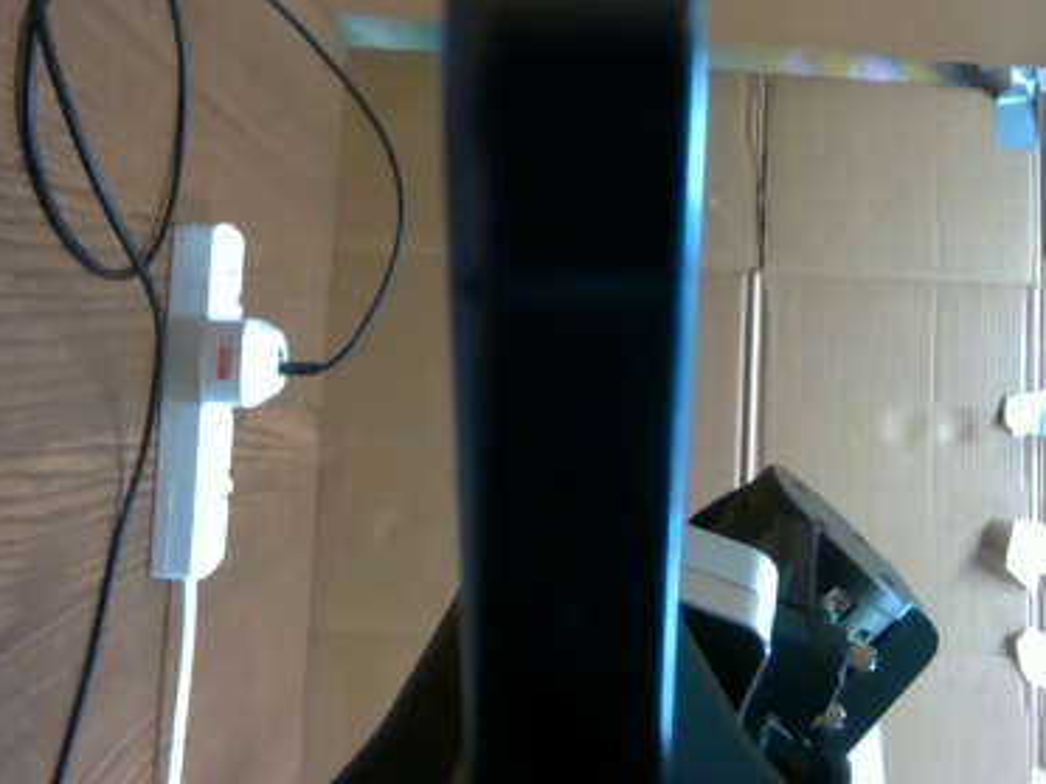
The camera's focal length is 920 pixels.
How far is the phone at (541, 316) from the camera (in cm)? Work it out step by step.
Actual size ≈ 1.4 cm
Edges: (454, 316), (693, 316)
Size in pixels = 693 − 454 = 239 px
Depth = focal length × actual size / size in pixels = 920 × 1.4 / 239 = 5.4 cm
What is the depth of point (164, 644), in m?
0.539
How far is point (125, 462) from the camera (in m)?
0.479
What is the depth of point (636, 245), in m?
0.051
